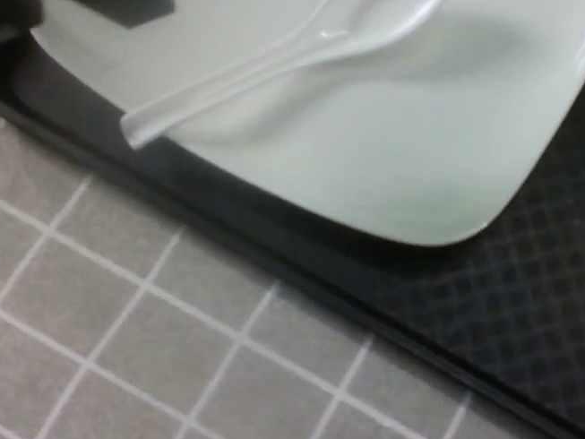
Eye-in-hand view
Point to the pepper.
pepper not visible
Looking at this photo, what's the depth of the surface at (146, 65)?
approx. 0.381 m
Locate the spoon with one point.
(329, 32)
